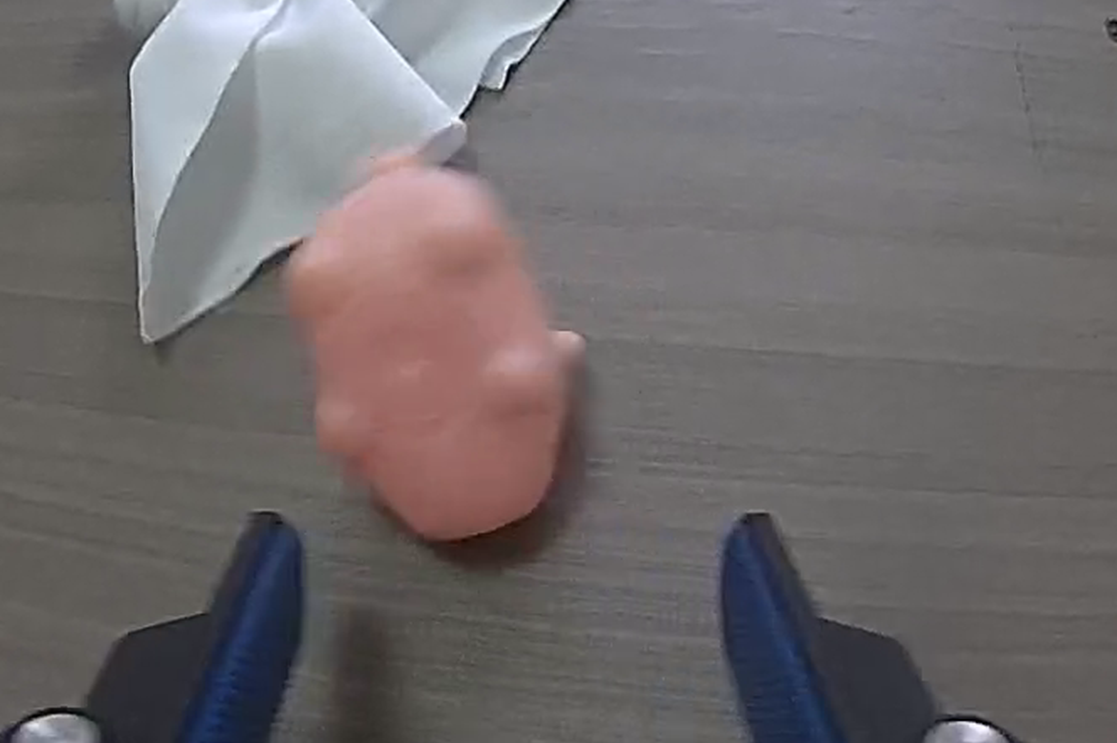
Q1. Measured side to side, is the small pink pig toy at (x=443, y=363) larger than 0.02 metres?
A1. yes

Q2. Find the depth of the knotted white cloth at (x=295, y=59). Give it in meters.
A2. 0.179 metres

Q3. Looking at this picture, how long is the small pink pig toy at (x=443, y=363) in meters?
A3. 0.048 metres

